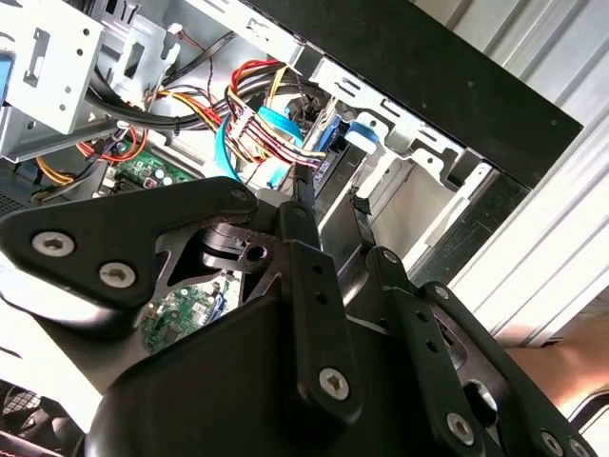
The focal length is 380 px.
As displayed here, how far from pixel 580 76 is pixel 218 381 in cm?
39.3

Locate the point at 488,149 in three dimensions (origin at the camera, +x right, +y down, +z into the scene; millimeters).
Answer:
(88, -36, 178)

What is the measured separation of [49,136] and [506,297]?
1.463 ft

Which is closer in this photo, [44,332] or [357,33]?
[44,332]

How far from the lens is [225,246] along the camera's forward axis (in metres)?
0.107

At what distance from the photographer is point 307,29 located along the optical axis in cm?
16.3

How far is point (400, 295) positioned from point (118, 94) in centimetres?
28.3

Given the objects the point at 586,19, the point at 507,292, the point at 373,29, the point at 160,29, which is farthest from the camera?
the point at 507,292

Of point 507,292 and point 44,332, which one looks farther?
point 507,292

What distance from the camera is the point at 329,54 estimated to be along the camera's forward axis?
16.7cm

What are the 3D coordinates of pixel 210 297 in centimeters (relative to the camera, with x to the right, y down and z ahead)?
(-10.1, 7.8, 41.1)

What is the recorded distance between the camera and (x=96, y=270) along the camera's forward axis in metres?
0.066

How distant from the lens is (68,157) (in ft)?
1.214

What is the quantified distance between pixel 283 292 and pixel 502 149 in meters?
0.144

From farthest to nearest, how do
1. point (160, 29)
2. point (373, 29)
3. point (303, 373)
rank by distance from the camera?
1. point (160, 29)
2. point (373, 29)
3. point (303, 373)

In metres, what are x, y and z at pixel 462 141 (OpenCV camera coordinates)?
(0.076, -0.040, 0.178)

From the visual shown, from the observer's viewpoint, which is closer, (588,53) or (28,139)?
(28,139)

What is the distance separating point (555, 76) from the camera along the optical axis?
32.1 cm

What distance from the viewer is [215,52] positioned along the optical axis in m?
0.322

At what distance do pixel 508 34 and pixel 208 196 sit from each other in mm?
325

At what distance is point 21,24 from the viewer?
0.589 feet

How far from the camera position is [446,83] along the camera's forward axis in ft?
0.551

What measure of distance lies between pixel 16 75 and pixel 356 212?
0.185m
